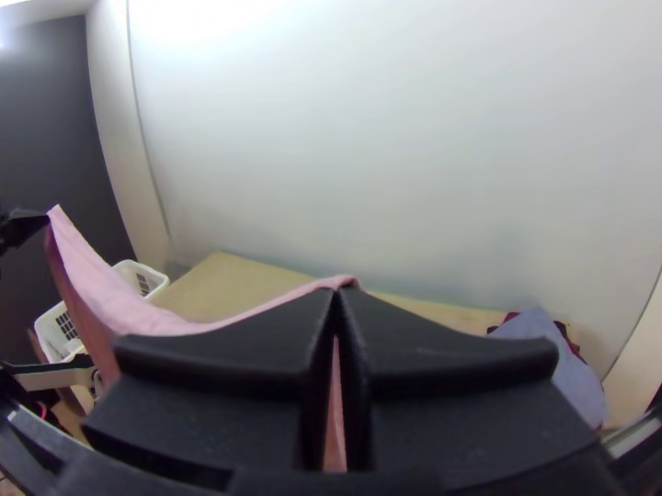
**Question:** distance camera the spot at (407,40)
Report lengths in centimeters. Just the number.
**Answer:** 56.5

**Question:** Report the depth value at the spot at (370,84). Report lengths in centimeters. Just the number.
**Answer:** 65.5

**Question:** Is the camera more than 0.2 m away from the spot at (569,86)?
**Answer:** yes

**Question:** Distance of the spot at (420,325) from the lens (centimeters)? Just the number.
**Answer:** 6.2

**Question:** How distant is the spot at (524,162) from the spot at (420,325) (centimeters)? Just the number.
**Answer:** 68.9

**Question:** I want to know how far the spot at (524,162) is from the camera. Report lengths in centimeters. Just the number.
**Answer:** 58.2

